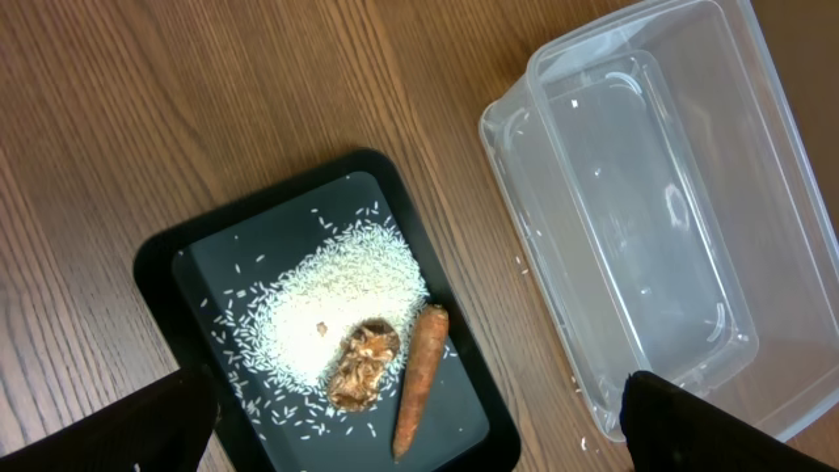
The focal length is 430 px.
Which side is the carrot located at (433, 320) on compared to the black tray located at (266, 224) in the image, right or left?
Right.
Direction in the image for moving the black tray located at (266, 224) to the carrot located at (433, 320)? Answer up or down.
Down.
